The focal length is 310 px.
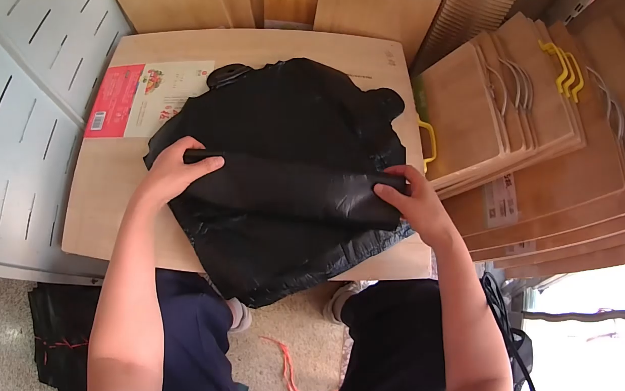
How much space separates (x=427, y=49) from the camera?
706 millimetres

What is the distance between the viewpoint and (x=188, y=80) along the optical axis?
0.545m

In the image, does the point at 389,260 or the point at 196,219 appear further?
the point at 389,260

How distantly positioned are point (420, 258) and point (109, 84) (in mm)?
708

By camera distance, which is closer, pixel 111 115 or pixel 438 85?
pixel 111 115

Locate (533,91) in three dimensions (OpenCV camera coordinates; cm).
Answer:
(42.5, -19.1, 45.3)

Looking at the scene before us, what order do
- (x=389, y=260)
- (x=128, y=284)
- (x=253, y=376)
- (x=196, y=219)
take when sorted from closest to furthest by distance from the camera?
(x=128, y=284)
(x=196, y=219)
(x=389, y=260)
(x=253, y=376)

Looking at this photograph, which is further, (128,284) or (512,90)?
(512,90)

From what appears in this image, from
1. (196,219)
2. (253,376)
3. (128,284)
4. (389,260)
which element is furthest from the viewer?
(253,376)

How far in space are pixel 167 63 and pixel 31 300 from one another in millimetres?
894

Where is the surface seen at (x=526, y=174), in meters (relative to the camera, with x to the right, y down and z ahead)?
(0.566, -0.050, 0.673)

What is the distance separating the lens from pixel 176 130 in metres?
0.500

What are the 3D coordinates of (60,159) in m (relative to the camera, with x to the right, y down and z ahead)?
(-0.507, -0.069, 0.470)

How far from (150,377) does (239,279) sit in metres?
0.201

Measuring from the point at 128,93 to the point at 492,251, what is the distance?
85.5 centimetres

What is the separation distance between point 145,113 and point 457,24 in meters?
0.728

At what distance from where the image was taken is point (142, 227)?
1.101 ft

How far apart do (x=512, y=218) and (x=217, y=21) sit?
2.659 feet

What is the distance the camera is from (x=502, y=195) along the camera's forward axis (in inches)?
22.87

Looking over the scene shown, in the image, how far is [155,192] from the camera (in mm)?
357

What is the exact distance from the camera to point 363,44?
611mm

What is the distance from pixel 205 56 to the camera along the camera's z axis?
1.899 ft

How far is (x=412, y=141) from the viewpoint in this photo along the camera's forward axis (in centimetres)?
55.2
